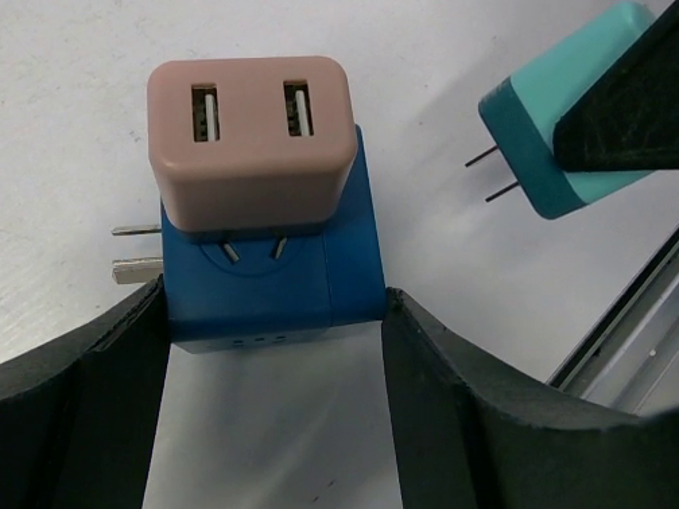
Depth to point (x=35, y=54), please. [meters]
0.199
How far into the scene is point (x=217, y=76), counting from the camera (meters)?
0.105
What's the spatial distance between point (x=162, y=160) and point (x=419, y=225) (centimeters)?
13.6
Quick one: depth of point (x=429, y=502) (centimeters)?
10.1
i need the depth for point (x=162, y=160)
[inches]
3.9
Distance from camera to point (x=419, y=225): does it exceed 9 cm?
yes
